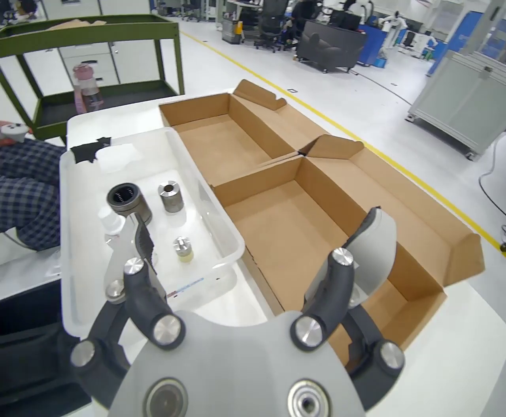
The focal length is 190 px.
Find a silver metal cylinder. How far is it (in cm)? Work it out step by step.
Location: (169, 191)
Opposite edges: (166, 182), (176, 212)
Size in the image = √((176 - 166)² + (212 - 182)²) = 32 px
Real size ≈ 6.0 cm
Distance from the camera = focal length · real size / size in the image = 190 · 6.0 / 32 = 35.6 cm
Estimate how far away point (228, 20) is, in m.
3.99
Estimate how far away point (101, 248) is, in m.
0.31
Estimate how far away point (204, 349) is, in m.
0.05
